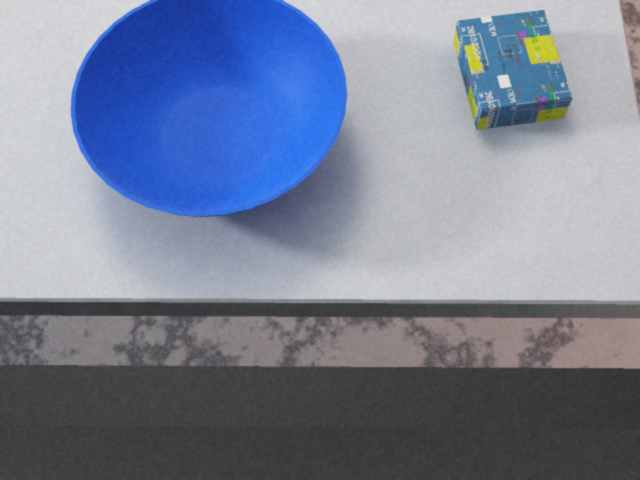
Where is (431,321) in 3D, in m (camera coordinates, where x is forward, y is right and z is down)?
(1.233, 0.153, 0.112)

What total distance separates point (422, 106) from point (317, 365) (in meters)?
0.61

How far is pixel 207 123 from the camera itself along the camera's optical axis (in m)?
0.65

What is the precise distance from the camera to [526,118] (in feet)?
2.12

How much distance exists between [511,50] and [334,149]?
14.7 cm

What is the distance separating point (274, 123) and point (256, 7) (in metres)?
0.08

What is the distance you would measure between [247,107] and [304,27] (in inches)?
2.82

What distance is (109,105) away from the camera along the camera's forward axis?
0.63 meters

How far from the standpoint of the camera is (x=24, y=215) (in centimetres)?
62.6

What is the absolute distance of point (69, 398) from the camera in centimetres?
28.9

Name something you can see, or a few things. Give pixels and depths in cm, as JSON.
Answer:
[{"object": "box", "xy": [511, 69], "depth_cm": 64.3}]

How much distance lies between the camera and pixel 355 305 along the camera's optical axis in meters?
0.60

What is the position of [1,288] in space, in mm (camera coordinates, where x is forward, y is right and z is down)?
(603, -214, 33)

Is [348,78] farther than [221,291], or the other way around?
[348,78]

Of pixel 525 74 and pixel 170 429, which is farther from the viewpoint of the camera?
pixel 525 74

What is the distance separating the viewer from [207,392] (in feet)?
0.95

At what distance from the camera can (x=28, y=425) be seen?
0.28 metres

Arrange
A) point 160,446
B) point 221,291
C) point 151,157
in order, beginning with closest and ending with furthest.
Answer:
point 160,446, point 221,291, point 151,157
